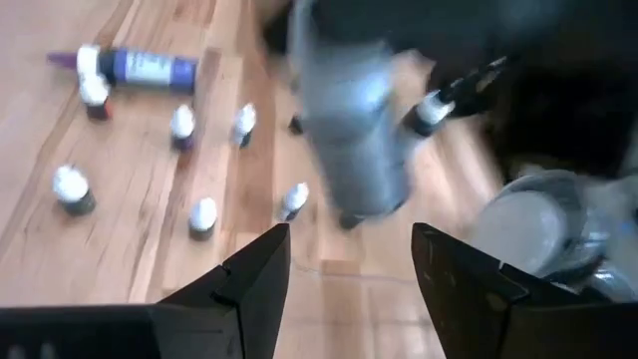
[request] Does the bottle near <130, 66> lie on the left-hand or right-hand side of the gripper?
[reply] Left.
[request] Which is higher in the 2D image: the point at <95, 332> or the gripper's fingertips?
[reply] The gripper's fingertips.
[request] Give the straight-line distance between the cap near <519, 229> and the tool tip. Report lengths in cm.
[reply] 25.8 centimeters.
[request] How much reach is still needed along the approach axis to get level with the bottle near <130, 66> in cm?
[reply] 21.4 centimeters.
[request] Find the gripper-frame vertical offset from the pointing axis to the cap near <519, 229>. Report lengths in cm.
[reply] 9.2 centimeters down.
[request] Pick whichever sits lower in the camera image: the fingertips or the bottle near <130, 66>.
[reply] The fingertips.
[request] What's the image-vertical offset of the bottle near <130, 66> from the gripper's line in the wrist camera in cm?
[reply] 5.1 centimeters up.
